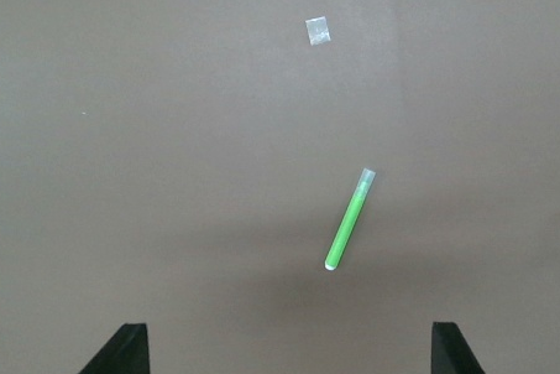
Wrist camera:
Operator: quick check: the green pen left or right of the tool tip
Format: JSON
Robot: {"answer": "right"}
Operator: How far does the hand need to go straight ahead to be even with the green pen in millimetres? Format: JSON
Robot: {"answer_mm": 410}
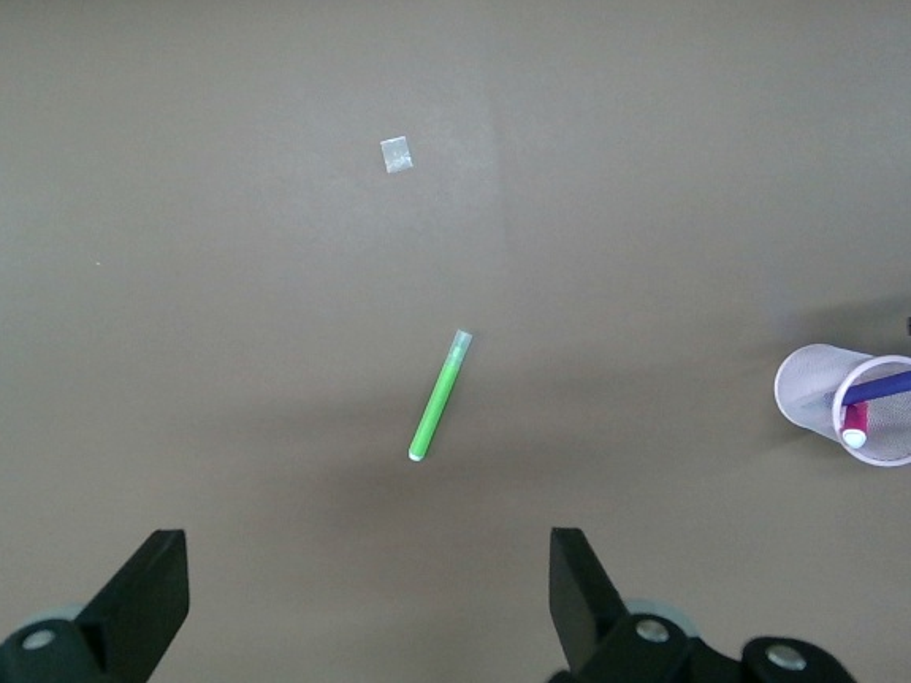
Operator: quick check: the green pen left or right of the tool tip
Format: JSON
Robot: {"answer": "right"}
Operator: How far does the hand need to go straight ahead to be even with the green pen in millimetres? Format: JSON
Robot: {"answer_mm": 410}
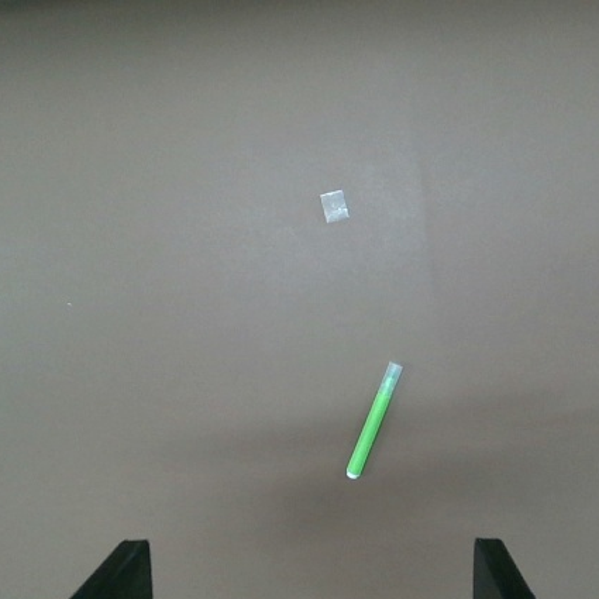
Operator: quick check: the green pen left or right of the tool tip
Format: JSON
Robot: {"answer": "right"}
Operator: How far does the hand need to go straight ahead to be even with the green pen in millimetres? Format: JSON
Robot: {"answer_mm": 411}
